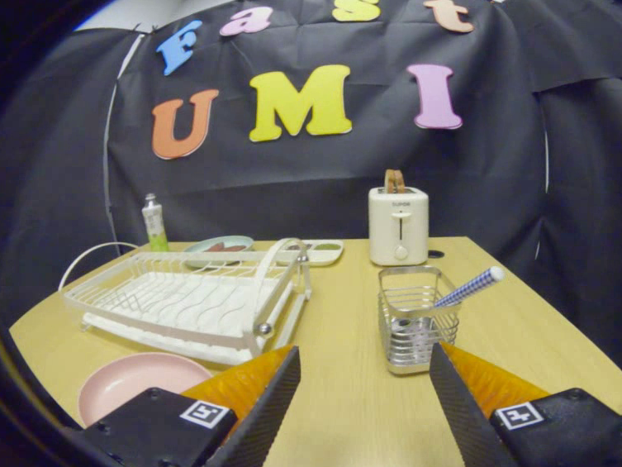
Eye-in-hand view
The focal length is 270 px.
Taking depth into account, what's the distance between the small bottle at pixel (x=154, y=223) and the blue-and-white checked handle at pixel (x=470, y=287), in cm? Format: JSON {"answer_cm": 75.9}
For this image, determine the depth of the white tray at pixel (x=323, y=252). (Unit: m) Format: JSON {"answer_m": 0.630}
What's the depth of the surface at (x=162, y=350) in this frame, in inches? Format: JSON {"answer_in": 11.2}
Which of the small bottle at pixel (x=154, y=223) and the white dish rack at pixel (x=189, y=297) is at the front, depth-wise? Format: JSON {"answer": "white dish rack"}
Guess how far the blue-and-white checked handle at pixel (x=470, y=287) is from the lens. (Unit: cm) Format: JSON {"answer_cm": 16.9}
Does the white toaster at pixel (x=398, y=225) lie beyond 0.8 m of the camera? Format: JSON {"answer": false}
